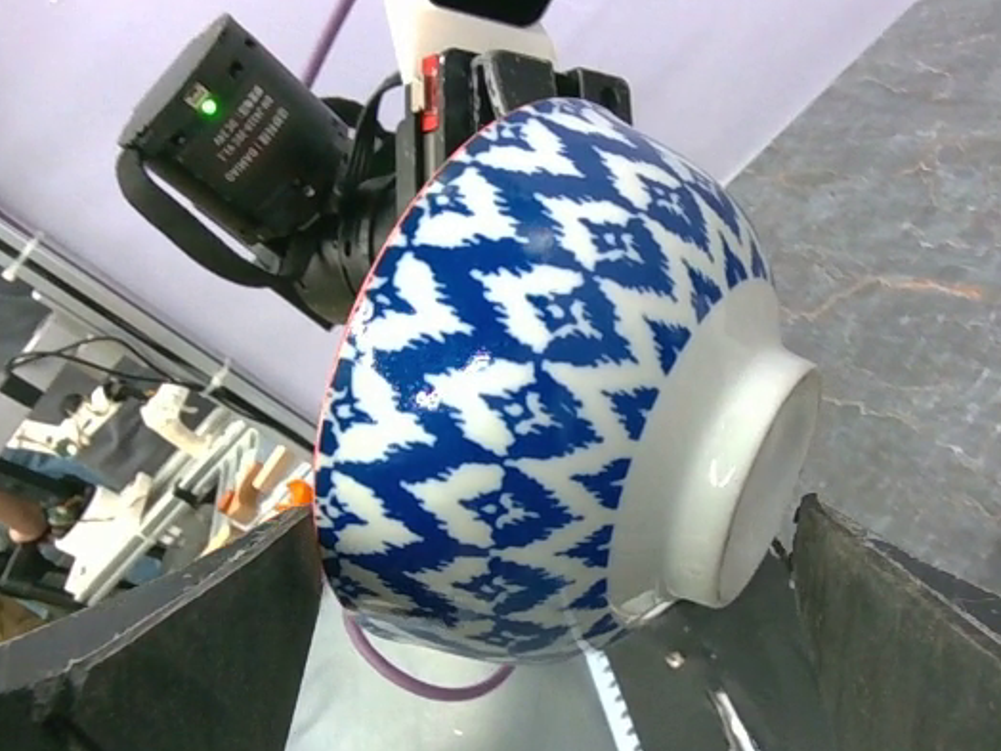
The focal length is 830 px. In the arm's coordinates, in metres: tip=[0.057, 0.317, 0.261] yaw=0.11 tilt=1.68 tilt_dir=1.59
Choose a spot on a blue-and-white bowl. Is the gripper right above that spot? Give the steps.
Blue-and-white bowl: pixel (572, 406)
Where the gripper would land: (556, 521)
Gap right in the image ≈ 0.025 m
Gap up in the image ≈ -0.009 m, after correcting for the viewing angle (in raw pixels, the point is above the landing spot)
Image right, in the arm's axes = (cos(yaw), sin(yaw)) = (cos(0.11), sin(0.11)) = (0.994, 0.110)
Image up, in the arm's axes = (-sin(yaw), cos(yaw)) = (-0.110, 0.994)
Move = gap right · image right + gap up · image up = 0.025 · (0.994, 0.110) + (-0.009) · (-0.110, 0.994) = (0.026, -0.006) m
Target = tip + move = (0.057, 0.317) + (0.026, -0.006) = (0.083, 0.311) m
Length of the move = √(0.026² + (-0.006)²) = 0.027 m
Lined up (within 0.02 m)? 0.027 ≥ 0.02, so no
